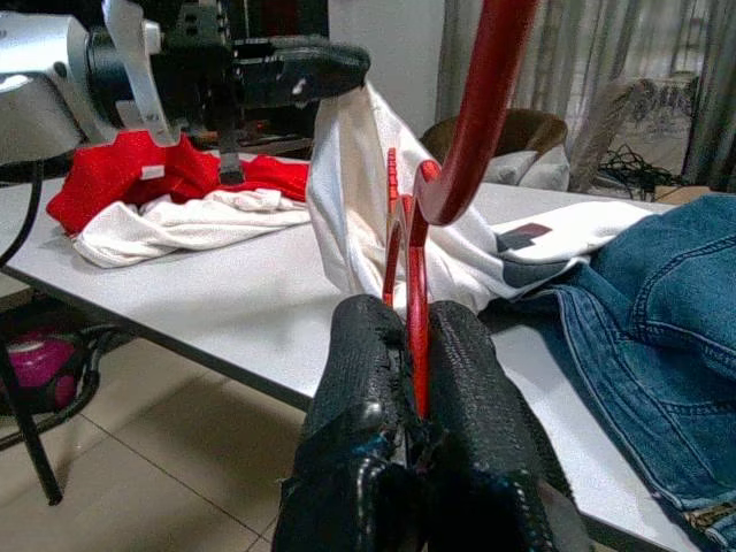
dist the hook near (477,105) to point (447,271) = 0.280m
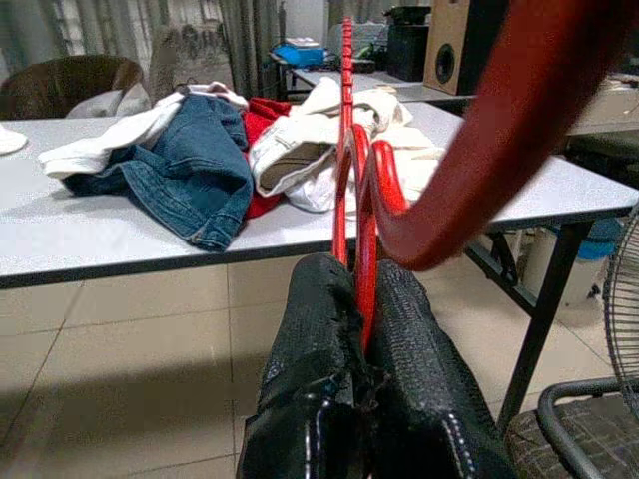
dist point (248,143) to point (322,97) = 0.149m
